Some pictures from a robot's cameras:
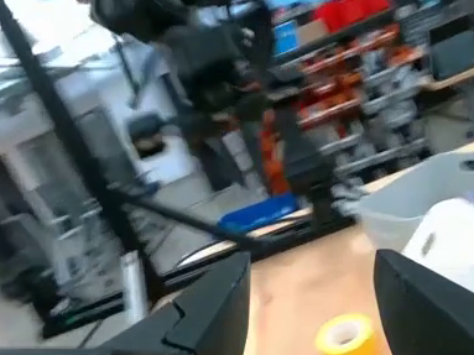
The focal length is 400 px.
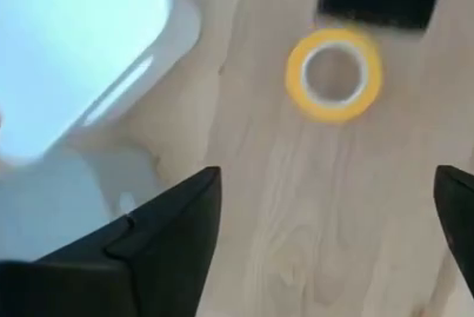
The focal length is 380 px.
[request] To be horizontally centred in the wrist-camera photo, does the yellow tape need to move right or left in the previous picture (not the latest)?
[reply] Left.
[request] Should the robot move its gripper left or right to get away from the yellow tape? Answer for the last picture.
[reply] Left.
